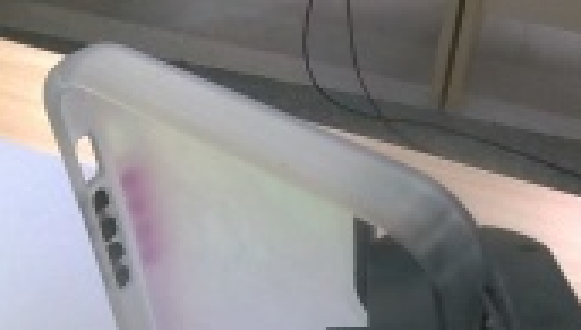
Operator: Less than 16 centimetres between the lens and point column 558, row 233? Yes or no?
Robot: No
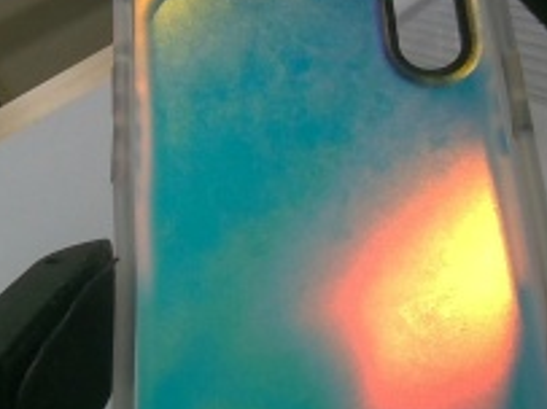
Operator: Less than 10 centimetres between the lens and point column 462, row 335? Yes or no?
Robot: Yes
